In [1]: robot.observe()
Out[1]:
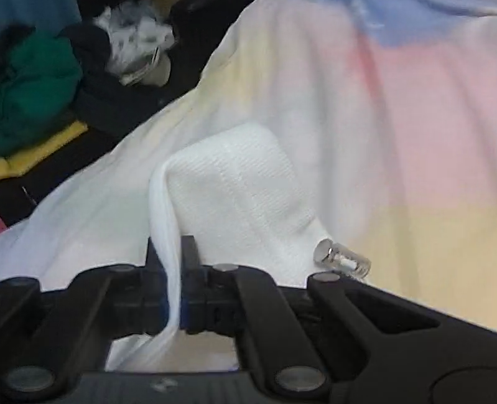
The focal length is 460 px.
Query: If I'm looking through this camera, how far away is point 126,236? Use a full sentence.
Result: The z-distance from the camera to point 126,236 is 394 mm.
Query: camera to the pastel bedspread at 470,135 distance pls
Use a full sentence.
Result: The pastel bedspread at 470,135 has a depth from the camera of 390 mm.
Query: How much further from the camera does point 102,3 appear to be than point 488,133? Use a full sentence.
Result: Point 102,3 is farther from the camera than point 488,133 by 1066 mm.
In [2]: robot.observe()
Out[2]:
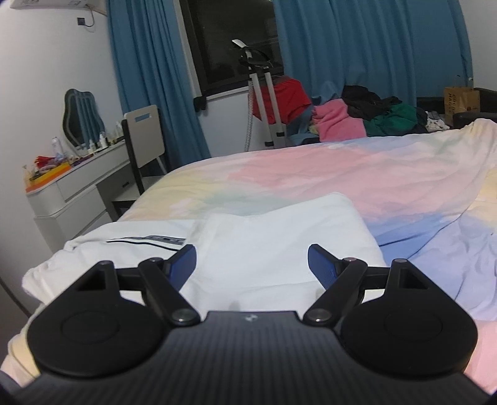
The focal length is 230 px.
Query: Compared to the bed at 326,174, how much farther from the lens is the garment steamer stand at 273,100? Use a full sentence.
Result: The range offset of the garment steamer stand at 273,100 beyond the bed at 326,174 is 814 mm.
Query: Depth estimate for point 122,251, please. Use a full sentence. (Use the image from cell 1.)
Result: The image puts point 122,251 at a depth of 385 mm.
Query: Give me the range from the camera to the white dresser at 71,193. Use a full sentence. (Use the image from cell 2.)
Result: The estimated depth of the white dresser at 71,193 from the camera is 1030 mm.
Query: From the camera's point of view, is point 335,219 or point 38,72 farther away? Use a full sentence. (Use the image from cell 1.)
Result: Comparing how far point 38,72 and point 335,219 are from the camera, the farther is point 38,72.
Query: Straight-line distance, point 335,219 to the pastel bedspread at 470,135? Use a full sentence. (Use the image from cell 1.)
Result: A string stretched from point 335,219 to the pastel bedspread at 470,135 would measure 156 mm.
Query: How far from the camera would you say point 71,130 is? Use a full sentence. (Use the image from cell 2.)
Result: Along the camera's viewing axis, point 71,130 is 1327 mm out.
